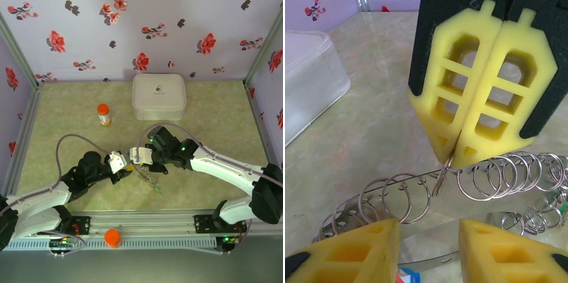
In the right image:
Operator: What's the distance from my viewpoint to the flat silver key blade at pixel (431, 244)?
A) 21 cm B) 224 cm C) 102 cm D) 47 cm
Robot: A) 21 cm
Operator: need distance the point at (304, 125) to the flat silver key blade at pixel (431, 244)
A) 27 cm B) 44 cm
Robot: A) 27 cm
Operator: how far is the point at (439, 23) from the point at (461, 149) in real life
A) 5 cm B) 9 cm
Robot: A) 5 cm
Operator: What is the depth value of the point at (484, 128)?
A) 5 cm B) 9 cm
Robot: B) 9 cm
Operator: Where along the depth axis is the point at (439, 23), counting from the camera?
A) 5 cm B) 7 cm
Robot: B) 7 cm
Operator: Who is nearer to the camera, the point at (361, 12) or the point at (293, 169)?
A) the point at (361, 12) B) the point at (293, 169)
Robot: B) the point at (293, 169)
Operator: Camera distance of the point at (304, 125)?
A) 18 cm B) 35 cm
Robot: B) 35 cm
Operator: Say the depth of the point at (372, 57).
A) 50 cm B) 23 cm
Robot: A) 50 cm
